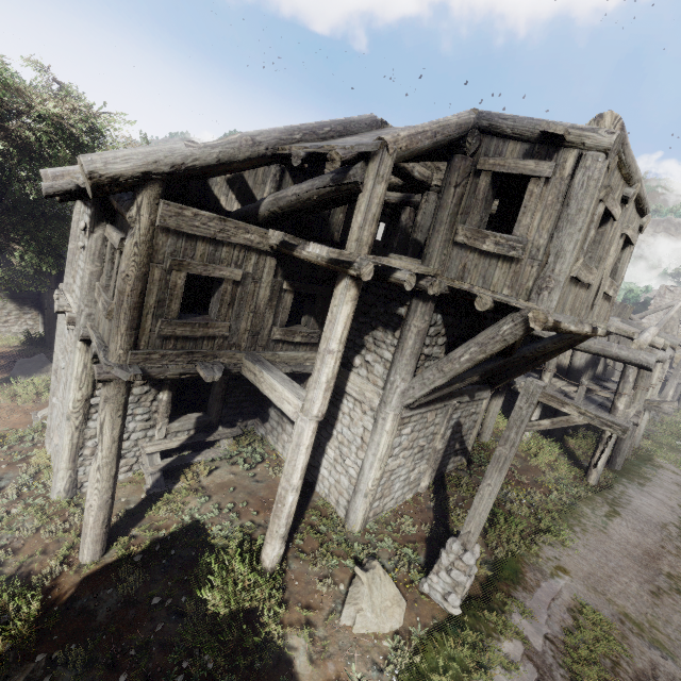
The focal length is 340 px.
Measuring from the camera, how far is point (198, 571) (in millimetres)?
6691

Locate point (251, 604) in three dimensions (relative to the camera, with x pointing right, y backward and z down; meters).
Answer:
(-1.59, -6.08, 4.72)

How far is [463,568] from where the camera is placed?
6570 mm

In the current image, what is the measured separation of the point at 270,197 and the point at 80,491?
27.6 feet

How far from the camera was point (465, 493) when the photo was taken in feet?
32.9

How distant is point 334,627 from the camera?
239 inches

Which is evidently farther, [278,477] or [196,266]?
[278,477]

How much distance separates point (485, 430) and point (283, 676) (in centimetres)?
1031

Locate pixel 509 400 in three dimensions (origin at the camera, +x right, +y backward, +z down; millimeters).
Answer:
(8204, -16562, 2924)

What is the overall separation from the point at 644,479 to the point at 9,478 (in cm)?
2070

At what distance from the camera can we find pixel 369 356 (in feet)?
25.8

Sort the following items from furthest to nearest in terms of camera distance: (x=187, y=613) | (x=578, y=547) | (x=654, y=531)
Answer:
(x=654, y=531)
(x=578, y=547)
(x=187, y=613)

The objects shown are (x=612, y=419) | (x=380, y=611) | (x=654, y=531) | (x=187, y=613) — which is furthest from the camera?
(x=654, y=531)

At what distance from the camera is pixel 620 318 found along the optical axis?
676 inches

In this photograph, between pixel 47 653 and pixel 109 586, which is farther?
pixel 109 586

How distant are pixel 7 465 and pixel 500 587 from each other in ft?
41.6

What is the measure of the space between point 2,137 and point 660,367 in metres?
25.7

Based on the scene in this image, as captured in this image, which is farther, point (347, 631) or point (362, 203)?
point (347, 631)

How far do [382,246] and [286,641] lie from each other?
14792 mm

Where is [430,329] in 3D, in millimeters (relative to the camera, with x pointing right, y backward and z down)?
(1984, -7512, -246)

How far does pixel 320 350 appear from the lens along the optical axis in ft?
19.1

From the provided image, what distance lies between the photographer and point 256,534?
7719mm

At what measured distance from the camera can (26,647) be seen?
17.7 ft
